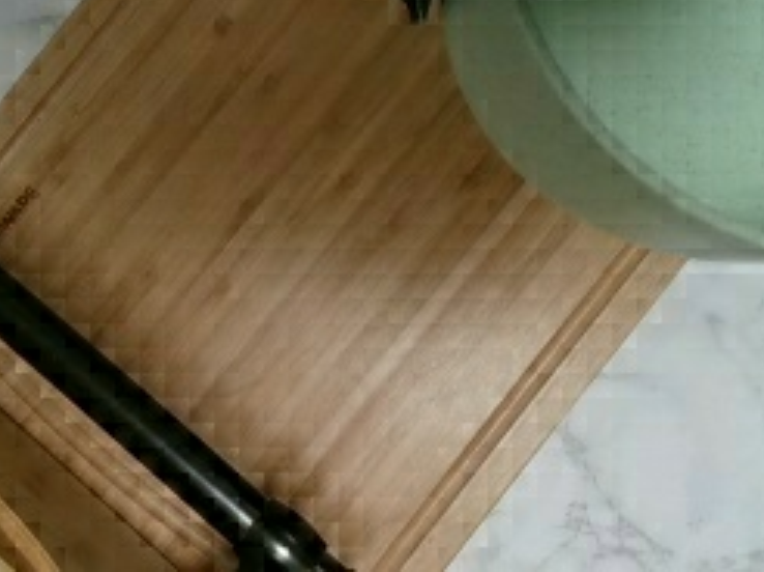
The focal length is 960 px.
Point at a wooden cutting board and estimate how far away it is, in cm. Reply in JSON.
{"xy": [262, 212], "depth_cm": 45.6}
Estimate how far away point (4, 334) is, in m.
0.386
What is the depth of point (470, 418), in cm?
43.8
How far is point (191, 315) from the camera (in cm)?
45.2
